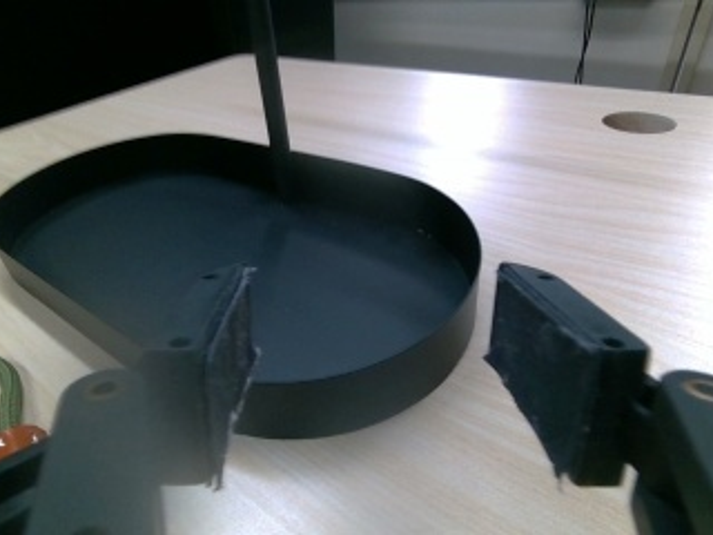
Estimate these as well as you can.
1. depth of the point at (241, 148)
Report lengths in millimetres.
316 millimetres.
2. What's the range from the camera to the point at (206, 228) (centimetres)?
29.0 centimetres.
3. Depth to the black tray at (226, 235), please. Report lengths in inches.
11.1 inches.
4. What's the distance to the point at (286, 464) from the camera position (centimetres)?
16.1 centimetres.
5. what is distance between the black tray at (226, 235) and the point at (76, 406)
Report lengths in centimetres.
22.8 centimetres.
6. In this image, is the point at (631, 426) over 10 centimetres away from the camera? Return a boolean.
False
